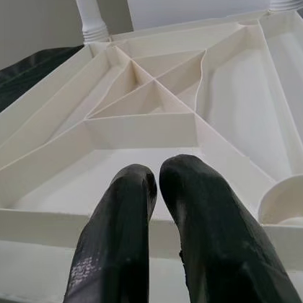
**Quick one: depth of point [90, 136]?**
~23.9 centimeters

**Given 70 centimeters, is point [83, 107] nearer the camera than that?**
Yes

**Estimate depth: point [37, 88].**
~30.8 centimeters

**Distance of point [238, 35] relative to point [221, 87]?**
~11.3 centimeters

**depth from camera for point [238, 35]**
~35.4 centimeters

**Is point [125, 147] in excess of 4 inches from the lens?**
Yes

